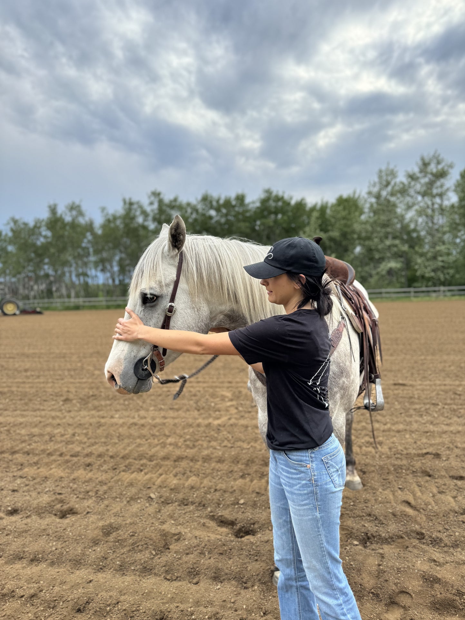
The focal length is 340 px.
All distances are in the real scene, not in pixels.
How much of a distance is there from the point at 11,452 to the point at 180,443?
213cm

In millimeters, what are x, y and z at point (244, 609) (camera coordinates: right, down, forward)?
(74, 1864, 2094)

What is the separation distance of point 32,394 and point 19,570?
187 inches

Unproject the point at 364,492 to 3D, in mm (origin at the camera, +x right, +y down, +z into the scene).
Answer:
(1309, 1806, 3341)

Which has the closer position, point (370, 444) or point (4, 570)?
point (4, 570)

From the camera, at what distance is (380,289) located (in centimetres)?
3150

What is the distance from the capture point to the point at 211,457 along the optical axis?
4.04m

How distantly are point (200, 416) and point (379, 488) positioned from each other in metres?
2.79

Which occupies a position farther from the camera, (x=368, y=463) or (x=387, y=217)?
(x=387, y=217)

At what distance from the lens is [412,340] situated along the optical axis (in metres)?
10.3

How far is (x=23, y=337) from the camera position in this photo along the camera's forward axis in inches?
553

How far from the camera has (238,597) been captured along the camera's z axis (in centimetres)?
218

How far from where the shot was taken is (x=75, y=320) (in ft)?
70.5

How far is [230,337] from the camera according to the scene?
1407mm

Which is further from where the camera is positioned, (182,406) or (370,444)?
(182,406)

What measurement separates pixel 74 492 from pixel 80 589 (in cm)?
131

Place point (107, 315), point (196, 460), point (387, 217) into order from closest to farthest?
point (196, 460)
point (107, 315)
point (387, 217)

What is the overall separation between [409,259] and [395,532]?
39384 millimetres

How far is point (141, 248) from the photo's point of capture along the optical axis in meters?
40.4

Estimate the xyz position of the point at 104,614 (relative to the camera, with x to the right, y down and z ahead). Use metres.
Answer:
(-0.79, 1.87, 2.07)

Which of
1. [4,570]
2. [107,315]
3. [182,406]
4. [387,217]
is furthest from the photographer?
[387,217]

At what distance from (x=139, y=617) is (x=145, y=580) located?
0.94ft

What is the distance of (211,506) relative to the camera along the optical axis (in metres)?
3.16
